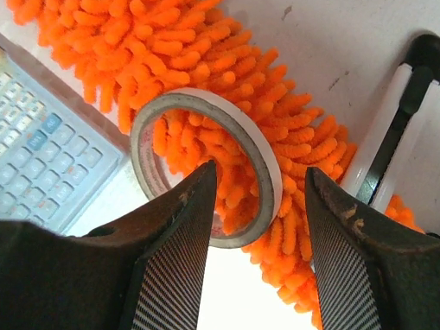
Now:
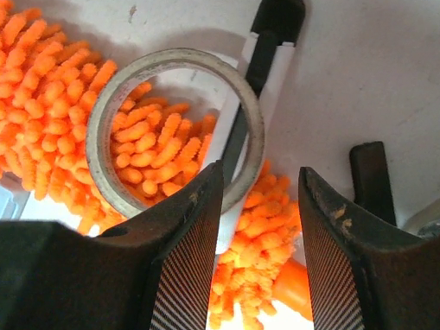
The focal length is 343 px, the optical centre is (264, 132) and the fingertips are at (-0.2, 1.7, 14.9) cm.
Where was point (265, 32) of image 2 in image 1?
[422, 67]
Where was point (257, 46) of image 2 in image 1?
[412, 77]
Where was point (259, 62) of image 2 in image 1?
[413, 92]
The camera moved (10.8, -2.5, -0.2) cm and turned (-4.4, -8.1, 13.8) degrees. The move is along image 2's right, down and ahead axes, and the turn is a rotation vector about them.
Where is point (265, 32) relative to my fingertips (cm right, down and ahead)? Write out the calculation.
Same point in image 1: (422, 67)
Lens distortion: small
Without the rotation = (422, 67) rotated by (4.4, 8.1, -13.8) degrees = (463, -13)
Shift in x = 463 − 265 = 198 px
Pixels from centre = 463 − 264 = 199 px
Depth = (focal length × move right − pixels from centre × move ahead) / shift = (343 × 10.8 − 199 × (-0.2)) / 198 = (3704.4 − (-39.8)) / 198 = 3744.2 / 198 = 18.9 cm
Right of the camera = (x − centre x) × depth / focal length = (265 − 264) × 18.9 / 343 = 0.1 cm
Down from the camera = (y − centre y) × depth / focal length = (32 − 132) × 18.9 / 343 = -5.5 cm
Offset = (right, down, depth) − fingertips = (0.1, -5.5, 18.9) − (-0.2, 1.7, 14.9) = (0.3, -7.2, 4.0) cm
Would the fingertips close on that exact spot? no
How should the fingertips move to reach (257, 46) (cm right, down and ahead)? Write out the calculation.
Same point in image 1: (412, 77)
Lens distortion: small
Without the rotation = (412, 77) rotated by (4.4, 8.1, -13.8) degrees = (454, 1)
Shift in x = 454 − 257 = 197 px
Pixels from centre = 454 − 264 = 190 px
Depth = (focal length × move right − pixels from centre × move ahead) / shift = (343 × 10.8 − 190 × (-0.2)) / 197 = (3704.4 − (-38)) / 197 = 3742.4 / 197 = 19.0 cm
Right of the camera = (x − centre x) × depth / focal length = (257 − 264) × 19.0 / 343 = -0.4 cm
Down from the camera = (y − centre y) × depth / focal length = (46 − 132) × 19.0 / 343 = -4.8 cm
Offset = (right, down, depth) − fingertips = (-0.4, -4.8, 19.0) − (-0.2, 1.7, 14.9) = (-0.2, -6.5, 4.1) cm
Would the fingertips close on that exact spot? no
